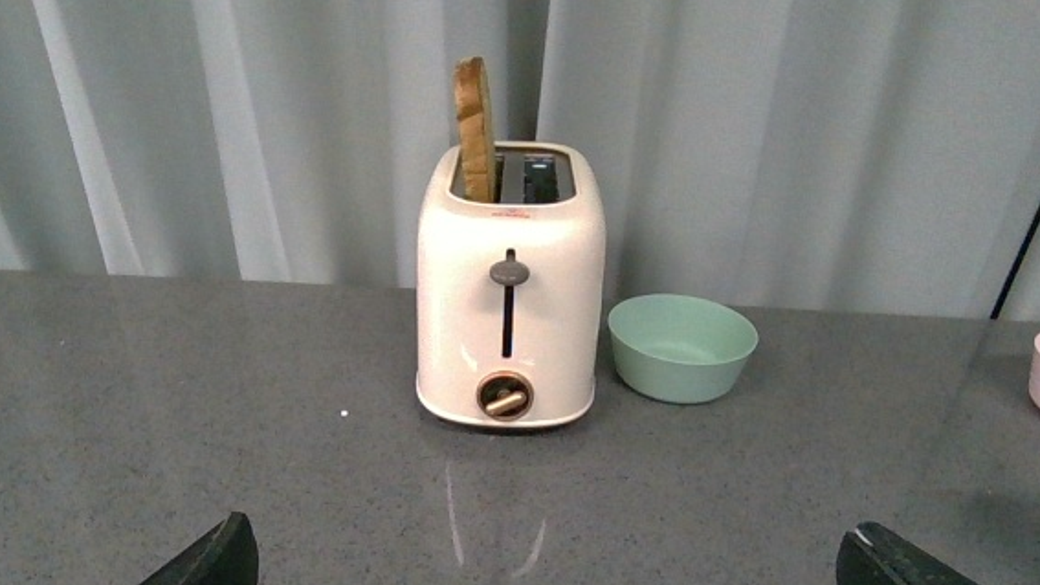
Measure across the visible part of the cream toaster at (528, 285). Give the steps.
Real size ≈ 12.2 cm
Edge pixels: (417, 281), (600, 288)
Apparent size = sqrt((600 - 417)^2 + (288 - 281)^2) = 183 px
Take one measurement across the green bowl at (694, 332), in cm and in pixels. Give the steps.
Real size ≈ 11.2 cm
Edge pixels: (613, 348), (754, 348)
Apparent size = 754 - 613 = 141 px
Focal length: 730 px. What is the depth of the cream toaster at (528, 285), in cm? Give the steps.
Depth = focal length * real size / apparent size = 730 * 12.2 / 183 = 48.7 cm
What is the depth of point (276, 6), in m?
0.625
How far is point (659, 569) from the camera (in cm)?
43.1
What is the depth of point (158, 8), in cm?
65.4
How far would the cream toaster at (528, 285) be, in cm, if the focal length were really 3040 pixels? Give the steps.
Depth = focal length * real size / apparent size = 3040 * 12.2 / 183 = 202.7 cm
